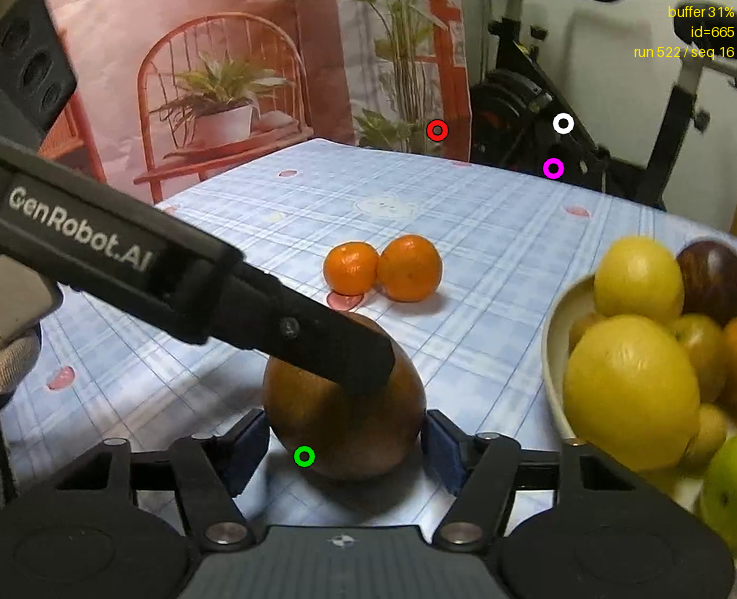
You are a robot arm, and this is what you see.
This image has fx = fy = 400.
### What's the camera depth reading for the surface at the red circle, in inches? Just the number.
42.9

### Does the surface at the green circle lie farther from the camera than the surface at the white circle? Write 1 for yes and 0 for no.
0

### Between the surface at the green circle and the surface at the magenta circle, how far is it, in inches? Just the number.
45.5

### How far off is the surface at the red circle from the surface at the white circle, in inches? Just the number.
14.5

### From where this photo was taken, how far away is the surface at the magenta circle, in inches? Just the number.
40.6

